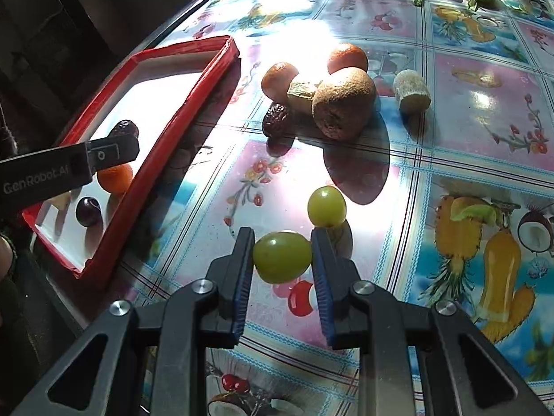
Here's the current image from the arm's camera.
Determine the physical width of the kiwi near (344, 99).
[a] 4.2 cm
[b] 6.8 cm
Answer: a
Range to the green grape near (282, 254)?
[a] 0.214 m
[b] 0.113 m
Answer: b
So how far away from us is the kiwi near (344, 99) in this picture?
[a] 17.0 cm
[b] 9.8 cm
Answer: a
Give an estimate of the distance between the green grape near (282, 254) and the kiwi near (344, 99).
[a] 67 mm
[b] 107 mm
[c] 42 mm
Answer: b
